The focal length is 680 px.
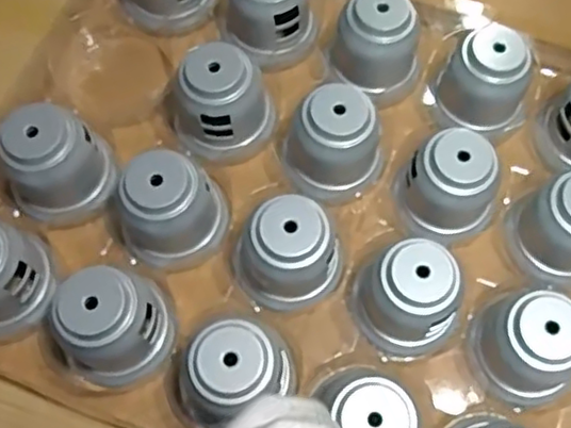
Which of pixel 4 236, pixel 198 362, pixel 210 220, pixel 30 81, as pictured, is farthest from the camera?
pixel 30 81

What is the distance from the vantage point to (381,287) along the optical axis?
0.50 metres

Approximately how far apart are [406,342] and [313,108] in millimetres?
204

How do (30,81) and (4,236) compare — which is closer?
(4,236)

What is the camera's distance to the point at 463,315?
0.54 meters

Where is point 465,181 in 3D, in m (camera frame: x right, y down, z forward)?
(0.140, -0.025, 0.521)

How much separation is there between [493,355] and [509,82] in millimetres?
230

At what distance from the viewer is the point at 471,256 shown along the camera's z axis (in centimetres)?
58.4

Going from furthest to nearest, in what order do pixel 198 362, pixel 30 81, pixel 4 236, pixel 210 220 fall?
pixel 30 81
pixel 210 220
pixel 4 236
pixel 198 362

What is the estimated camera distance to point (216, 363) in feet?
1.54

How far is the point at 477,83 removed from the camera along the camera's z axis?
57.9 centimetres

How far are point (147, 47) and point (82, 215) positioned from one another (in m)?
0.18

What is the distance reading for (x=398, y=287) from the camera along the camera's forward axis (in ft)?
1.59

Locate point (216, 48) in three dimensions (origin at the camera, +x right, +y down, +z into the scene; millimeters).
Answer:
(-56, -136, 562)

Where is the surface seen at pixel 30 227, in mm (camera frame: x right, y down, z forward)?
(-218, 12, 593)

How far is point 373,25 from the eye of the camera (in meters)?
0.58

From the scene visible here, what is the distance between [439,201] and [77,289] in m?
0.28

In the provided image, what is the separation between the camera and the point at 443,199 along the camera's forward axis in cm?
53.5

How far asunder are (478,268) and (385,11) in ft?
0.78

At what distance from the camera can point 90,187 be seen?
0.59m

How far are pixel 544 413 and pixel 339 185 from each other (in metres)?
0.25

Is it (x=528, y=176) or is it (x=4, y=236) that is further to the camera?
(x=528, y=176)

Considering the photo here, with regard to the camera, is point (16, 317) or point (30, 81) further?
point (30, 81)
